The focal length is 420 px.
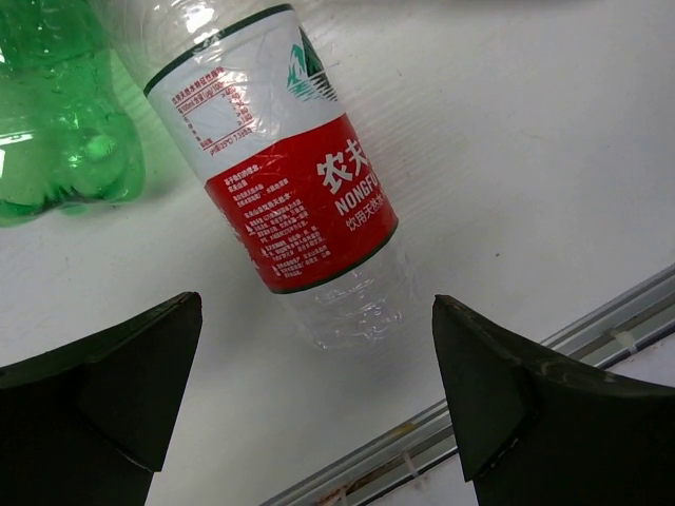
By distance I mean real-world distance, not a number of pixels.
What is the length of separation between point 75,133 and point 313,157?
0.080 metres

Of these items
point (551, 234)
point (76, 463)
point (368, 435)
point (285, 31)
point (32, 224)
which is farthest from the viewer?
point (368, 435)

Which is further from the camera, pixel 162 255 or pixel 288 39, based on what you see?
pixel 162 255

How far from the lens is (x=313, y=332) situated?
0.172 metres

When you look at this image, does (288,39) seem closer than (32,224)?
Yes

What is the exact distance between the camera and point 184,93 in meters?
0.134

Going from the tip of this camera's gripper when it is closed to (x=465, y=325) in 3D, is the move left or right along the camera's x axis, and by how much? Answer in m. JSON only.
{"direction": "right", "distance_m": 0.042}

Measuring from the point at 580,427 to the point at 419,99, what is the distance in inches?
6.64

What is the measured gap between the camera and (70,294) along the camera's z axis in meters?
0.209

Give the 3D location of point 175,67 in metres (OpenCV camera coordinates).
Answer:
(-0.049, -0.061, 0.132)

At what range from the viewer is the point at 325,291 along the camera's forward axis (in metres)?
0.158

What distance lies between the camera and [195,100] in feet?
0.441

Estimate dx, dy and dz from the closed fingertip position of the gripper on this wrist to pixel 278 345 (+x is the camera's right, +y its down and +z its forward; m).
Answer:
(-0.023, 0.032, 0.081)

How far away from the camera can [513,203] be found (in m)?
0.217

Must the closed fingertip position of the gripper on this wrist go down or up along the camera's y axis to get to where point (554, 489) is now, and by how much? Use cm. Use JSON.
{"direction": "down", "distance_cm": 2.3}

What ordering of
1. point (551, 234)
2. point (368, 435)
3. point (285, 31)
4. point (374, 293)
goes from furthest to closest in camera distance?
point (368, 435) > point (551, 234) > point (374, 293) > point (285, 31)

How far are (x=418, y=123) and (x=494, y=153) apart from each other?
0.140 feet

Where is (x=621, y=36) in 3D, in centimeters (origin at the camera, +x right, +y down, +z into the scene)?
(13.9, -10.5, 19.5)

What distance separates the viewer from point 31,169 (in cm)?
13.4

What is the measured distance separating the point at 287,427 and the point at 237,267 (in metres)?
0.107

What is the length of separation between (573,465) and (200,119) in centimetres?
13.4

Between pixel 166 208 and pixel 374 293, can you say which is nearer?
pixel 374 293

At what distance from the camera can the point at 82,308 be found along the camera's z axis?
0.697 feet

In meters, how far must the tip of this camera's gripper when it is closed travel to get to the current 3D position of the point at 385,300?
0.031

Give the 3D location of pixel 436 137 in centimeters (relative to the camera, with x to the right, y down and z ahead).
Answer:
(5.2, -5.8, 20.2)

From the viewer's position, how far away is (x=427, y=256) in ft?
0.729

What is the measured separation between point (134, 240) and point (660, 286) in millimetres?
297
